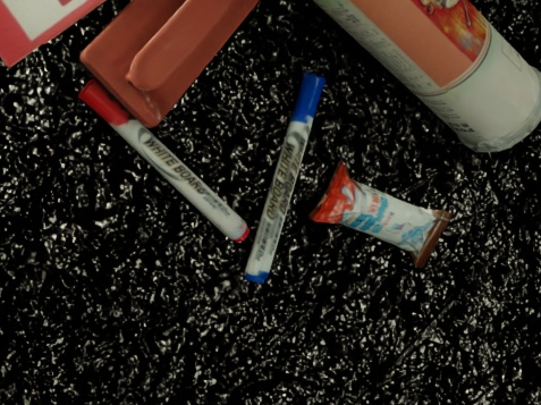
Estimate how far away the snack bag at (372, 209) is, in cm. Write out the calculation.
Opposite edges: (326, 191), (436, 243)
True size ≈ 8.5 cm
Size in pixels = √((436 − 326)² + (243 − 191)²) = 122 px
Focal length ≈ 1040 px
Distance from the camera = focal length × true size / size in pixels = 1040 × 8.5 / 122 = 72.5 cm
